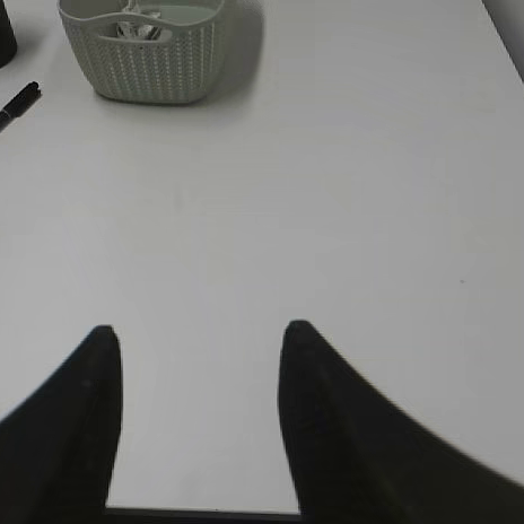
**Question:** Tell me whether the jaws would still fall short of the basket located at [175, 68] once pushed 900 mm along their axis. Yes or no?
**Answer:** No

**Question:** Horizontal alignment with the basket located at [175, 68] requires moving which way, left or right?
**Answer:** Left

